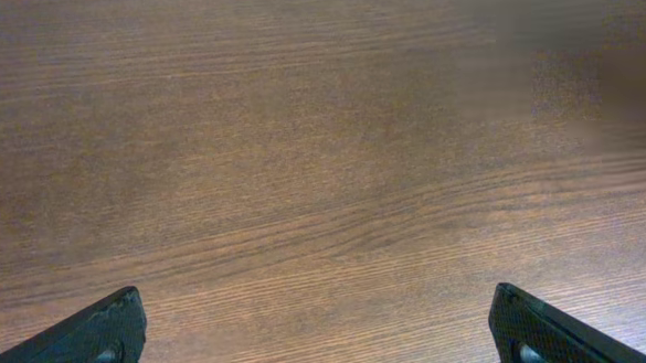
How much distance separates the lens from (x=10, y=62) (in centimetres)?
30.7

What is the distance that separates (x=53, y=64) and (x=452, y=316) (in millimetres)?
390

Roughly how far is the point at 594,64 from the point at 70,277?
490 mm

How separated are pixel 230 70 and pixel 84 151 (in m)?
0.14

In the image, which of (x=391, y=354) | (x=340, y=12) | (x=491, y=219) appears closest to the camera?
(x=391, y=354)

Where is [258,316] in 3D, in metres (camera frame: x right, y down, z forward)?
(-0.046, 0.096, 0.255)

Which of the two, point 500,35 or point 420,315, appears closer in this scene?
point 420,315

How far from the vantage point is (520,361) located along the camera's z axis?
8.4 centimetres

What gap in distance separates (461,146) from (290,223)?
0.16 m

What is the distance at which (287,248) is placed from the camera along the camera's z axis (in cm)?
27.1

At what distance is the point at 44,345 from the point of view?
6.4 centimetres

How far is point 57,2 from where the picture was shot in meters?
0.33

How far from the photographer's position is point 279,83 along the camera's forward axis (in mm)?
317

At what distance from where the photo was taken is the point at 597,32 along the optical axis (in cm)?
35.8

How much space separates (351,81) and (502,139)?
14.2 cm

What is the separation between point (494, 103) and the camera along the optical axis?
1.064 feet

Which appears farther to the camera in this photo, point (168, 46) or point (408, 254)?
point (168, 46)

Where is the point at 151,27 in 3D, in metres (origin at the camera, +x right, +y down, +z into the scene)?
(-0.159, -0.143, 0.328)

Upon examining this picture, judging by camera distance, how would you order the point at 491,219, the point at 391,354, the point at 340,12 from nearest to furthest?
the point at 391,354
the point at 491,219
the point at 340,12

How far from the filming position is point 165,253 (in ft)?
0.87

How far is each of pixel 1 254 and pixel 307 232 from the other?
8.77 inches

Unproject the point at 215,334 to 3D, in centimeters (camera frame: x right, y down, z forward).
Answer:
(-7.5, 10.7, 24.9)

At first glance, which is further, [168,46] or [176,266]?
[168,46]
